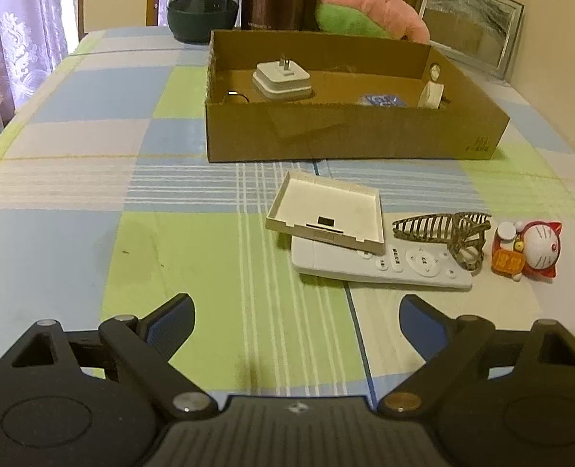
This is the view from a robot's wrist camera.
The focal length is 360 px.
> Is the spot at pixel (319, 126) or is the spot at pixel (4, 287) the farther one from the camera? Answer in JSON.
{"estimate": "spot at pixel (319, 126)"}
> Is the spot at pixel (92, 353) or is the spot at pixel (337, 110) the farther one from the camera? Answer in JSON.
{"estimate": "spot at pixel (337, 110)"}
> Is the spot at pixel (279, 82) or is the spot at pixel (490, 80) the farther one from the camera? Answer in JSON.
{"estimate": "spot at pixel (490, 80)"}
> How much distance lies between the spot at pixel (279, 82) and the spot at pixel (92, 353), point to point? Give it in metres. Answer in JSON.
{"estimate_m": 0.380}
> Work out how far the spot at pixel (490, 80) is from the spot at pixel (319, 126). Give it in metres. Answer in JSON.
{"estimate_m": 0.492}
